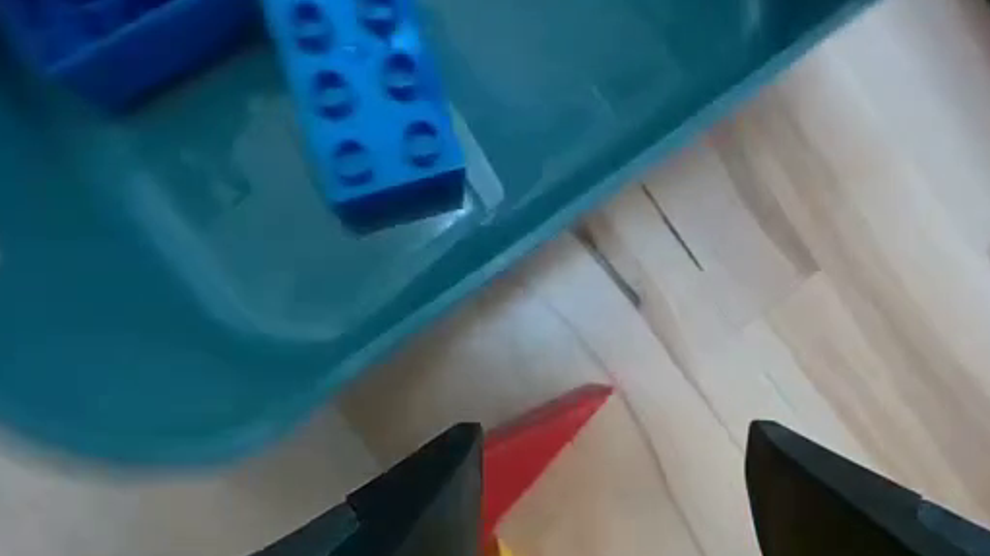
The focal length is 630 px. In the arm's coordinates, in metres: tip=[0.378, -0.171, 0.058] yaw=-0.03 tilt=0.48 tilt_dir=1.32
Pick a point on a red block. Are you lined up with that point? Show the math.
Red block: at (539, 442)
Spot straight below the gripper: (583, 444)
Error right in the image ~ -0.010 m
Error up in the image ~ 0.001 m
Image right, in the arm's axes = (cos(yaw), sin(yaw)) = (cos(-0.03), sin(-0.03)) = (1.000, -0.030)
Image up, in the arm's axes = (-sin(yaw), cos(yaw)) = (0.030, 1.000)
Move = error right * image right + error up * image up = -0.010 * (1.000, -0.030) + 0.001 * (0.030, 1.000) = (-0.010, 0.001) m
Goal = tip + move = (0.378, -0.171) + (-0.010, 0.001) = (0.368, -0.170) m
Distance to move = sqrt((-0.010)**2 + 0.001**2) = 0.010 m
Lined up (within 0.02 m)? 0.010 < 0.02, so yes
